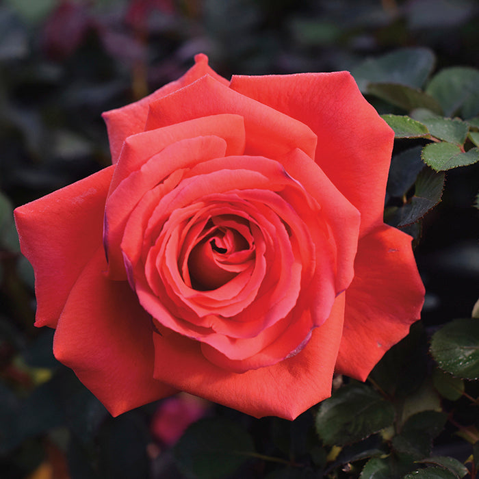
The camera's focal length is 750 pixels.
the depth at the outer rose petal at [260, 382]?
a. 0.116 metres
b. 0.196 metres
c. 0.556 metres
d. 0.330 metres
b.
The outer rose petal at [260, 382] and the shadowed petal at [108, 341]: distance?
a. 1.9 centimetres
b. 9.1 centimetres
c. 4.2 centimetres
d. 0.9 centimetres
c.
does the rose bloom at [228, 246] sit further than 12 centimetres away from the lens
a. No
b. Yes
b.
